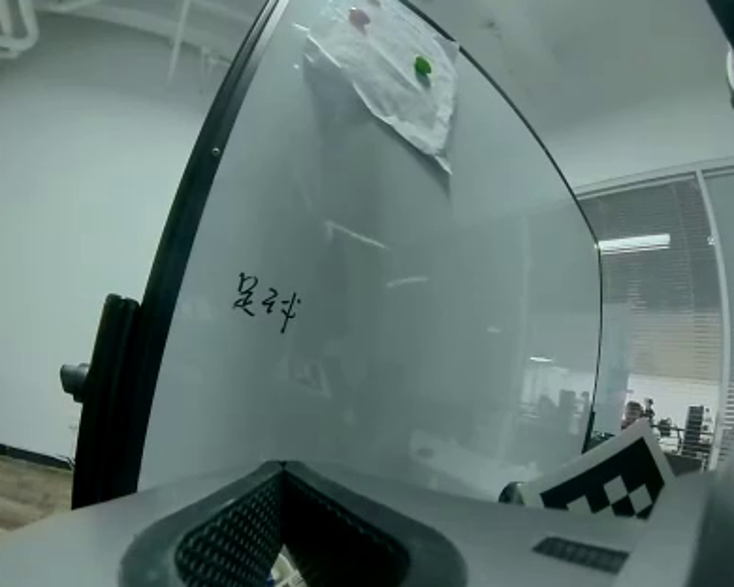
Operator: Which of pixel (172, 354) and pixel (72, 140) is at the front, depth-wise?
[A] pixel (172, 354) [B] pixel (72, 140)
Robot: A
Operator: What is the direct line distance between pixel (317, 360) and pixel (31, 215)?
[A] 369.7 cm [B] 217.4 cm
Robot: B
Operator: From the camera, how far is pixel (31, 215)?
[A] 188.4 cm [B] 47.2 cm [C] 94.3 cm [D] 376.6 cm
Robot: C
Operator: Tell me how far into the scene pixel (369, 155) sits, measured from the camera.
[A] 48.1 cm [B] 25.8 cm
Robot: B
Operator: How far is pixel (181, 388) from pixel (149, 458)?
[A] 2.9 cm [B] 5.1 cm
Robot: B
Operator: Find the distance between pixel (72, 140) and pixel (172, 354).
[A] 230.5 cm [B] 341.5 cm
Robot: A
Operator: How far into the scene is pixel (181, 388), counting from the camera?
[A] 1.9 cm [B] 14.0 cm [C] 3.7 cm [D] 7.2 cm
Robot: B
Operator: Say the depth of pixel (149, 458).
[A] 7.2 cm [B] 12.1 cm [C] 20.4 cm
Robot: B
